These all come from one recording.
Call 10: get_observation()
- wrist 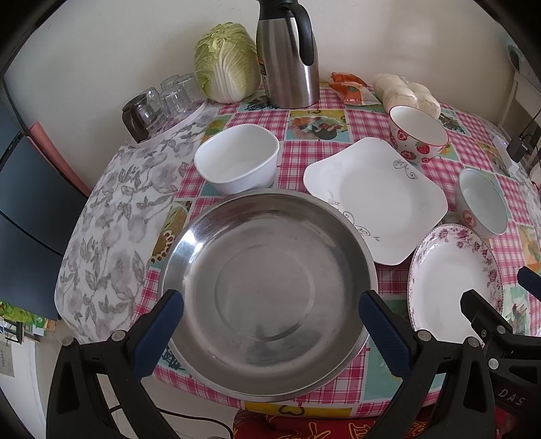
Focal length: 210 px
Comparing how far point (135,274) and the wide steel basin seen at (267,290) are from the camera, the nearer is the wide steel basin seen at (267,290).
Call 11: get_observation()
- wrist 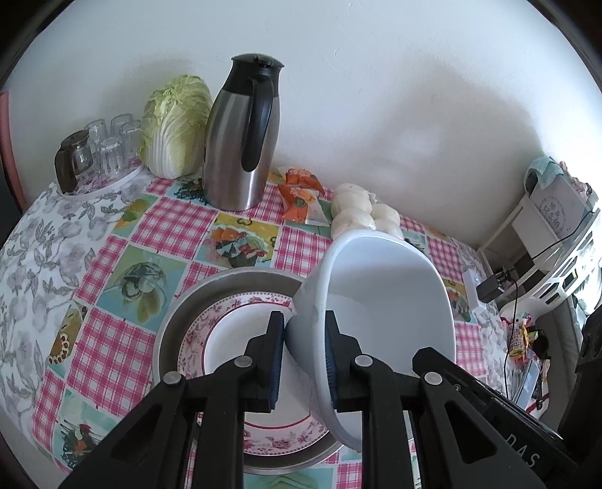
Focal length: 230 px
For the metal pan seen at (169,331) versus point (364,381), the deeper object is the metal pan seen at (169,331).
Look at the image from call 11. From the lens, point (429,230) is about 57.8 cm away.
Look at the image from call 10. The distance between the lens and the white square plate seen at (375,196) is 25.3 cm.
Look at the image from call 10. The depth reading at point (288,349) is 18.9 cm.
